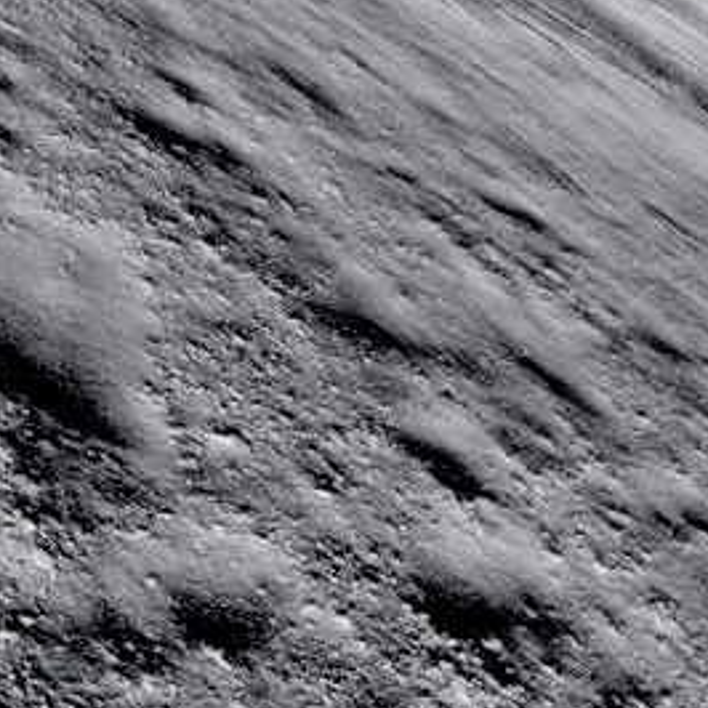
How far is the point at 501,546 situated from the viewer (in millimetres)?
4755

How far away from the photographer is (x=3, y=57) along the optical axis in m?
5.88

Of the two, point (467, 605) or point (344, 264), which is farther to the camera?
point (344, 264)

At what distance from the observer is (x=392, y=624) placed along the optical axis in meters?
3.88

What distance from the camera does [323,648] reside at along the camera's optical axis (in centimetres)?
357

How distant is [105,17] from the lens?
7416 mm

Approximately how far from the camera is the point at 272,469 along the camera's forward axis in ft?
13.8

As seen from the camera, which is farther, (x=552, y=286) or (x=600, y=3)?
(x=600, y=3)

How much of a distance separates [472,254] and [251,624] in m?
5.00

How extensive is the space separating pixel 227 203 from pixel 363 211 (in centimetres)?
153

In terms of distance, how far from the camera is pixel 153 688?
3013 millimetres

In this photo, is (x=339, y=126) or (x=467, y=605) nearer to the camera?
(x=467, y=605)

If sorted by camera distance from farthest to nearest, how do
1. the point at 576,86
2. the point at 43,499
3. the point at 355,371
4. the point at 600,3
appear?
the point at 600,3
the point at 576,86
the point at 355,371
the point at 43,499

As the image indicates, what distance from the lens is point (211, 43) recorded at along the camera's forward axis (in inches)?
328

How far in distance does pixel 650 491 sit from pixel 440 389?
1.76 metres

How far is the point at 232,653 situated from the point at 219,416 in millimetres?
1315

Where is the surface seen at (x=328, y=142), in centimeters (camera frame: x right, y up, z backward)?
(-27, 200, -800)

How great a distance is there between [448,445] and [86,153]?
9.90ft

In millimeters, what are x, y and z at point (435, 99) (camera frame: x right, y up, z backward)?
(1020, 3336, -11187)

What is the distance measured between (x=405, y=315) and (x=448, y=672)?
9.50ft

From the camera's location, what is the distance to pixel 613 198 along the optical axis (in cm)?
1214

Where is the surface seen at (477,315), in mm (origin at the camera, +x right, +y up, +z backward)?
(957, 316, -6861)

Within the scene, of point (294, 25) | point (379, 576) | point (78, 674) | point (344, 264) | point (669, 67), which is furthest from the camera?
point (669, 67)
